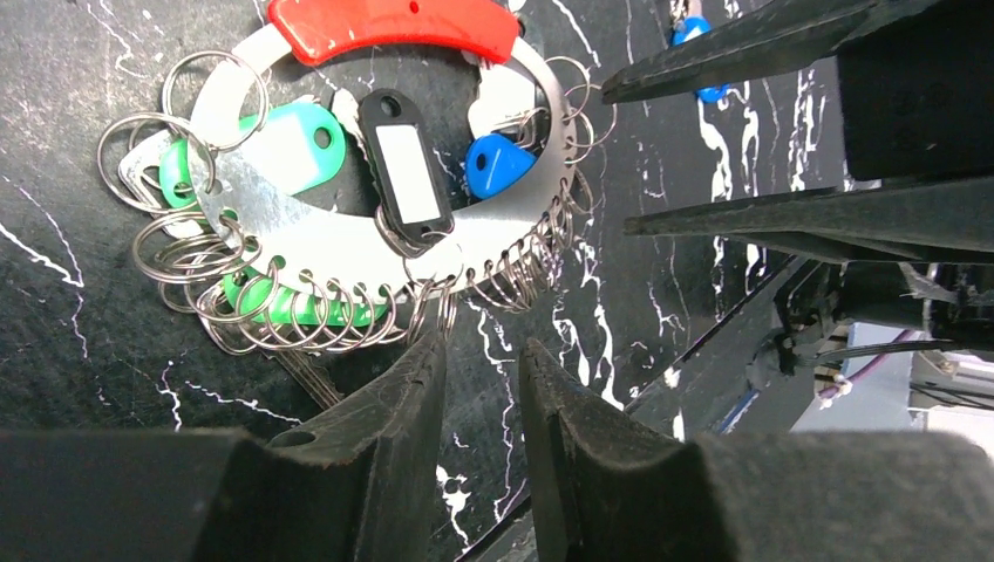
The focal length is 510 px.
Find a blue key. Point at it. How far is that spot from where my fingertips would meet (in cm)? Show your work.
Where the fingertips would meet: at (479, 346), depth ≈ 14.9 cm
Blue key: at (498, 160), depth ≈ 17.1 cm
Ahead = object depth - fingertip depth = 17.1 - 14.9 = 2.2 cm
Right of the fingertips ≈ 0.6 cm
Down from the fingertips ≈ -6.0 cm
Straight-line distance = √(ahead² + right² + down²) = √(2.2² + 0.6² + (-6.0)²) = 6.4 cm
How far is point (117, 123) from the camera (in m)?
0.11
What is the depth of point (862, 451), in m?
0.03
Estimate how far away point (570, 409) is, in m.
0.09
